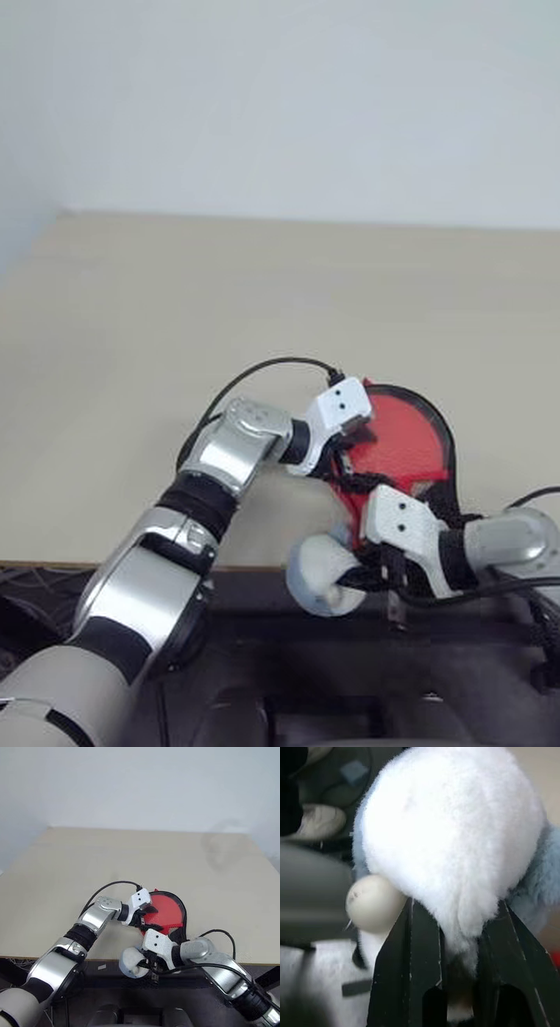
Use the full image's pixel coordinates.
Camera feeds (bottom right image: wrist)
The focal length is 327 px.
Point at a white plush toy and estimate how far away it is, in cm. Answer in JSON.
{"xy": [451, 825], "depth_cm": 7.2}
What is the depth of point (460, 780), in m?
0.075
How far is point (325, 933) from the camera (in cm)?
36.8
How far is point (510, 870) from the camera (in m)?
0.075
